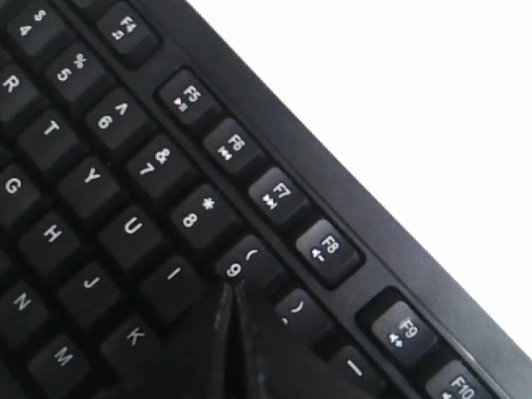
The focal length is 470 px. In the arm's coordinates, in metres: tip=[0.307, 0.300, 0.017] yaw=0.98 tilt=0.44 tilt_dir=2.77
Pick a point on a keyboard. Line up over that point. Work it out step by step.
Keyboard: pixel (114, 169)
Going straight down, the gripper lands at: (234, 336)
Offset right in the image ≈ -0.036 m
Offset up in the image ≈ 0.046 m
Image right, in the arm's axes = (cos(yaw), sin(yaw)) = (cos(0.98), sin(0.98)) = (0.557, 0.830)
Image up, in the arm's axes = (-sin(yaw), cos(yaw)) = (-0.830, 0.557)
Move = offset right * image right + offset up * image up = -0.036 * (0.557, 0.830) + 0.046 * (-0.830, 0.557) = (-0.058, -0.004) m
Goal = tip + move = (0.307, 0.300) + (-0.058, -0.004) = (0.249, 0.296) m
Length of the move = sqrt((-0.058)^2 + (-0.004)^2) = 0.058 m
Already lined up (within 0.02 m)? 0.058 >= 0.02, so no
